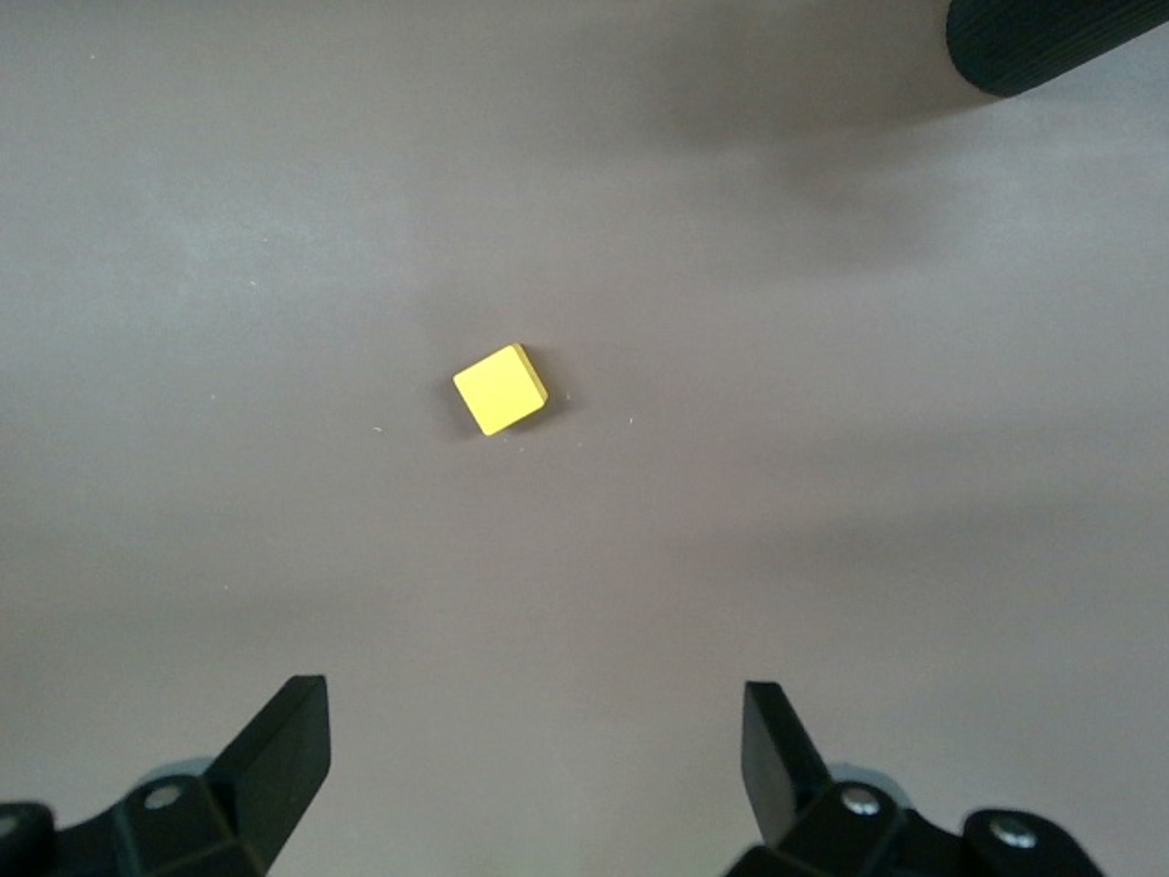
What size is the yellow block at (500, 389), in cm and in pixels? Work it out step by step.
Physical span ≈ 5.2 cm
Edge pixels: (470, 407), (533, 371)
Span in pixels = √((533 - 470)² + (407 - 371)²) = 73 px
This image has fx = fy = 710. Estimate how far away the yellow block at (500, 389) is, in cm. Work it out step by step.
Distance from the camera = focal length × physical span / span in pixels = 710 × 5.2 / 73 = 50.6 cm
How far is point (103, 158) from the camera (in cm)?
51.9
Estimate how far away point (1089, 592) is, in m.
0.58
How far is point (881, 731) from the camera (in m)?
0.61
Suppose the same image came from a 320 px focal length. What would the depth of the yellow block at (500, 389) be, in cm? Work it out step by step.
Distance from the camera = focal length × physical span / span in pixels = 320 × 5.2 / 73 = 22.8 cm
